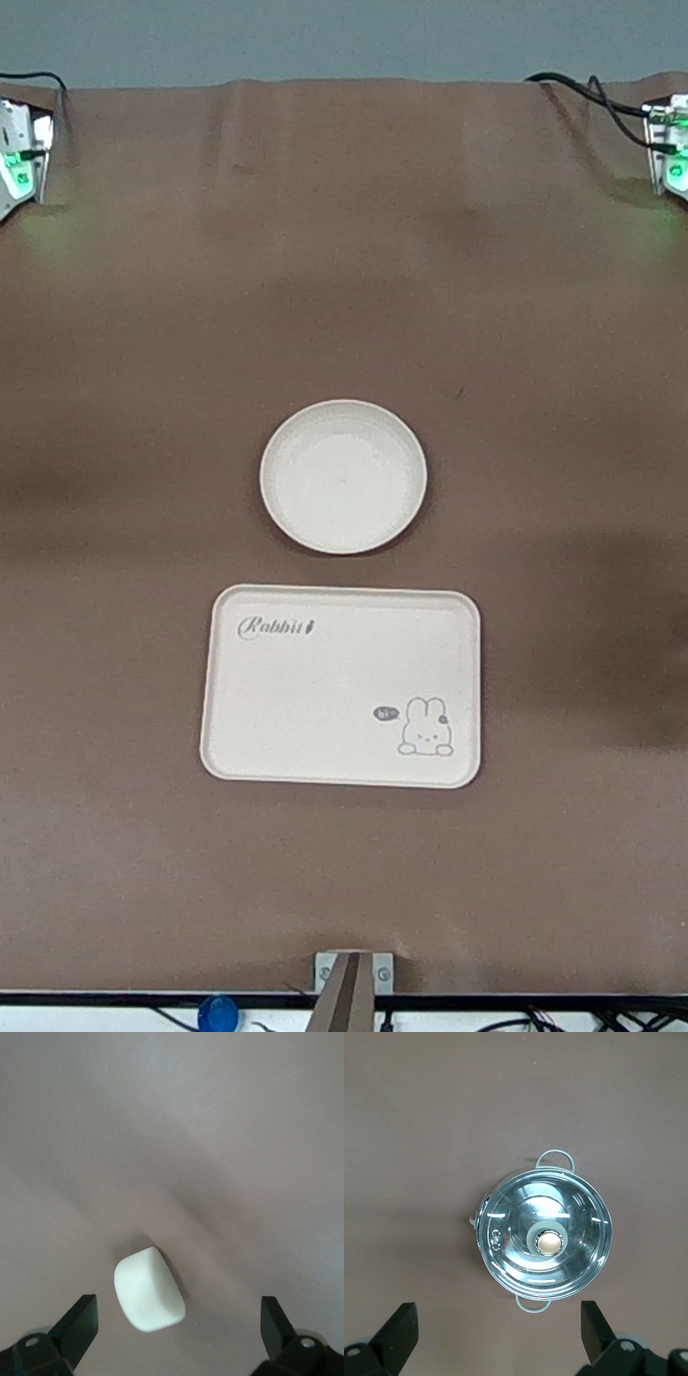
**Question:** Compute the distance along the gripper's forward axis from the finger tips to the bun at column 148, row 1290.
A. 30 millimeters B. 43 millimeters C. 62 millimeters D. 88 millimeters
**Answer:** B

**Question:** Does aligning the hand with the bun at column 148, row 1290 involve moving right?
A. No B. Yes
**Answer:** A

